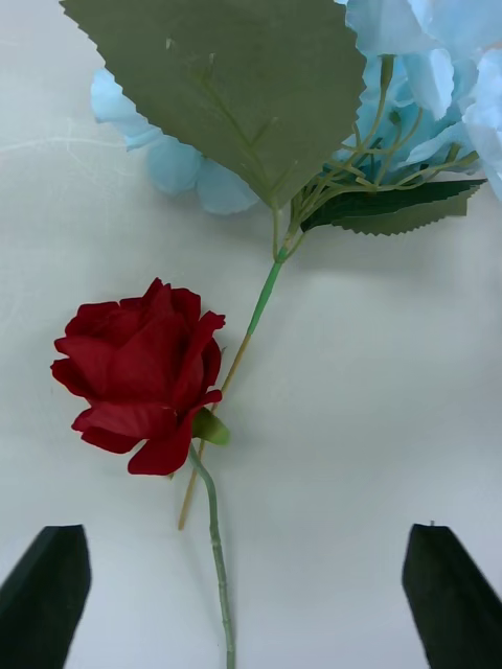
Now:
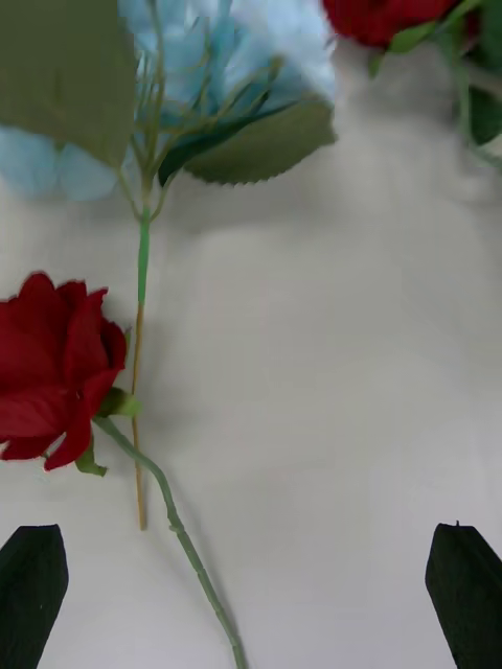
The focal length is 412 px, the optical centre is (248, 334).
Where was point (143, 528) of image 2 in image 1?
[180, 528]
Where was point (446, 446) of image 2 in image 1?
[476, 526]
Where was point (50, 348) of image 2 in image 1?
[170, 368]
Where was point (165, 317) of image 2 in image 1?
[257, 342]
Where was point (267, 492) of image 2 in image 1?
[301, 525]
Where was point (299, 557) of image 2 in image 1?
[312, 591]
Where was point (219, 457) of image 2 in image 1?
[267, 482]
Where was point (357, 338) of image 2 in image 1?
[427, 405]
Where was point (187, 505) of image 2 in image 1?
[226, 518]
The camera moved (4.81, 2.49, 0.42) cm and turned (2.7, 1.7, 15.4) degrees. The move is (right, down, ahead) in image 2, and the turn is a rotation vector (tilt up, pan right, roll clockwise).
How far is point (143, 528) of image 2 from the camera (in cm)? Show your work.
Match in image 1: (180, 528)
Lens distortion: small
Without the rotation = (180, 528) rotated by (-2.7, -1.7, -15.4) degrees = (224, 566)
Disparity in x = 224 - 143 = 81 px
Pixels from centre = 224 - 248 = -24 px
Depth = (focal length · move right - pixels from centre · move ahead) / disparity = (412 · 4.81 - (-24) · 0.42) / 81 = (1981.72 - (-10.08)) / 81 = 1991.8 / 81 = 24.6 cm
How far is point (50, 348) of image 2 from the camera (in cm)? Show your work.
Match in image 1: (170, 368)
Lens distortion: small
Without the rotation = (170, 368) rotated by (-2.7, -1.7, -15.4) degrees = (172, 409)
Disparity in x = 172 - 50 = 122 px
Pixels from centre = 172 - 248 = -76 px
Depth = (focal length · move right - pixels from centre · move ahead) / disparity = (412 · 4.81 - (-76) · 0.42) / 122 = (1981.72 - (-31.92)) / 122 = 2013.64 / 122 = 16.5 cm
